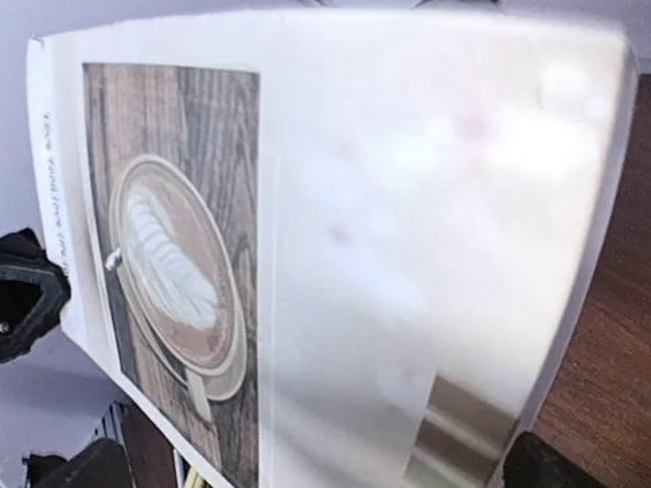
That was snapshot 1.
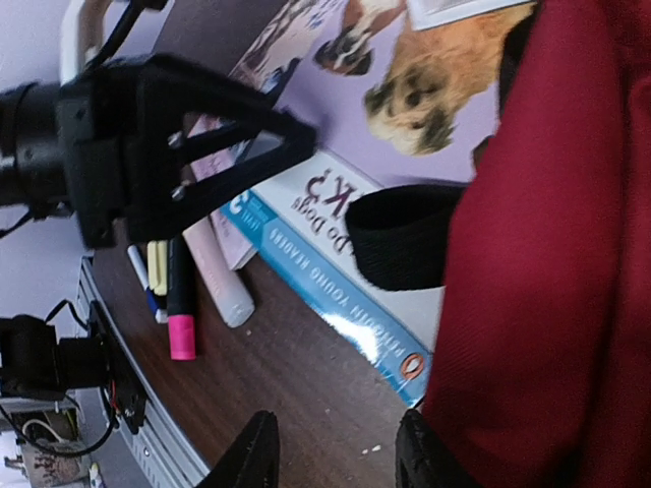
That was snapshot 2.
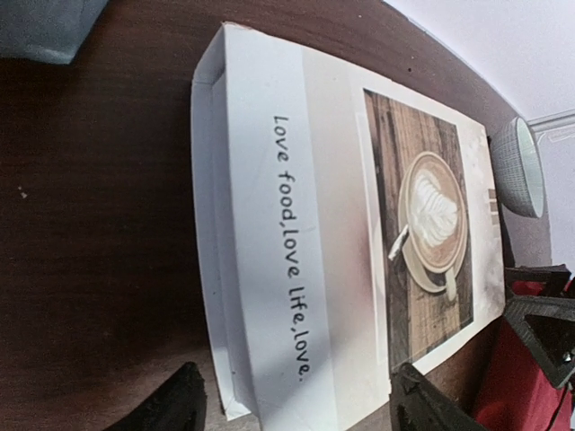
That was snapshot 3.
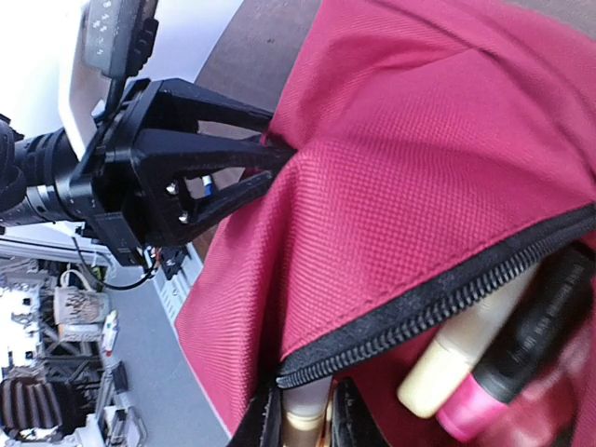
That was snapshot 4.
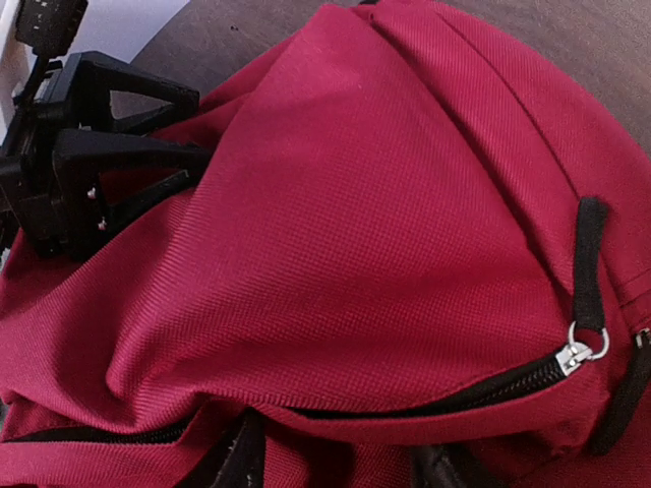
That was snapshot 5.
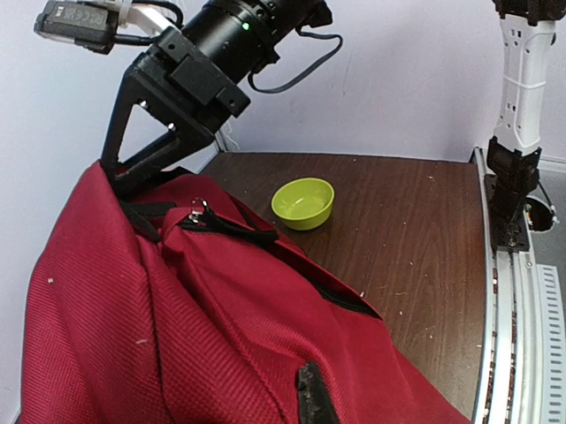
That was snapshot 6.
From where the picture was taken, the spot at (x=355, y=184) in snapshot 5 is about 9 cm away.
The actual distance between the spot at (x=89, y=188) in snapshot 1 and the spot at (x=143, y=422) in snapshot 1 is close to 55 cm.
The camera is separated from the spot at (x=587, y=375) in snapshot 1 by 26 cm.
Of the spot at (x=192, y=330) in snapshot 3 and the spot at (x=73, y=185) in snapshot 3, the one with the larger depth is the spot at (x=192, y=330) in snapshot 3.
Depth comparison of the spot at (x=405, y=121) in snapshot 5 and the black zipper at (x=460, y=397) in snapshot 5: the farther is the spot at (x=405, y=121) in snapshot 5.
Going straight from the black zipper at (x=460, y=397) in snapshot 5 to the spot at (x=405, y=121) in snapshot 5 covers 8 cm.
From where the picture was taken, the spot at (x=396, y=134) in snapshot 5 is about 10 cm away.
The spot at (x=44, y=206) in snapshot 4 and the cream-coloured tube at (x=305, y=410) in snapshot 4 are 18 cm apart.
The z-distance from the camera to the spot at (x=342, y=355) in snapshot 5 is 8 cm.
